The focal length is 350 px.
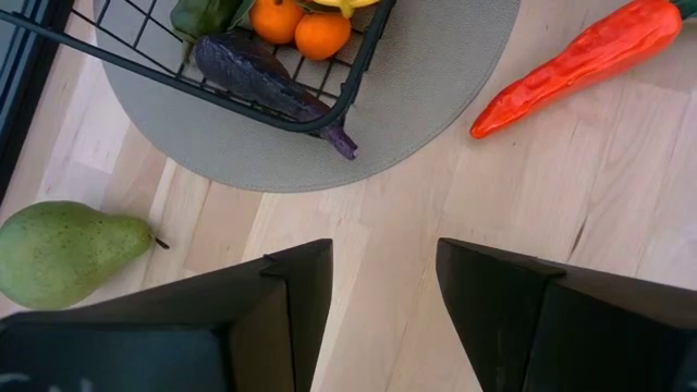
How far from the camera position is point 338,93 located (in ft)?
1.01

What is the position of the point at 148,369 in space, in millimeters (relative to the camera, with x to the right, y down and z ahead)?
(-21, 18, 37)

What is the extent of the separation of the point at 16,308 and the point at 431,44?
0.45 m

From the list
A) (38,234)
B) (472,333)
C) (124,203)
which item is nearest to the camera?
(472,333)

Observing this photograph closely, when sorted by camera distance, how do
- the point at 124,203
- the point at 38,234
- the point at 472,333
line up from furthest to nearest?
1. the point at 124,203
2. the point at 38,234
3. the point at 472,333

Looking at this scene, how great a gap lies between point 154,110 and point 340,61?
7.24 inches

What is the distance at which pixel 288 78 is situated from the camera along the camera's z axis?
10.54 inches

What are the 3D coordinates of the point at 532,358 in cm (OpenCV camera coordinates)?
(3.1, 2.7, 6.0)

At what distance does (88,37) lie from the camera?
0.36 meters

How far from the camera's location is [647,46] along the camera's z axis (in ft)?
0.80

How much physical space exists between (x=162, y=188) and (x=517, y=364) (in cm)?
33.3

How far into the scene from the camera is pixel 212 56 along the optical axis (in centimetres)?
28.0

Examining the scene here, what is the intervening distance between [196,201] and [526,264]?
30.7cm

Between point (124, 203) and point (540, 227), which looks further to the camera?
point (124, 203)

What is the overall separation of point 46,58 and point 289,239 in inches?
12.48

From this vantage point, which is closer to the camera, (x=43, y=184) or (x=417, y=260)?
(x=417, y=260)

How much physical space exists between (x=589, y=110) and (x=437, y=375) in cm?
24.8

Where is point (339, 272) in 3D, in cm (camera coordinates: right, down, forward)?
(-1.0, 6.1, 29.3)

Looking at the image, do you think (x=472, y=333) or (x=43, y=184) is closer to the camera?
(x=472, y=333)

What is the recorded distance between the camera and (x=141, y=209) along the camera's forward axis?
0.32 meters

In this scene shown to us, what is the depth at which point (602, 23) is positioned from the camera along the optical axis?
0.26m

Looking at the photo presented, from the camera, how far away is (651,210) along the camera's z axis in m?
0.27

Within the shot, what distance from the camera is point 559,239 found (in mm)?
276
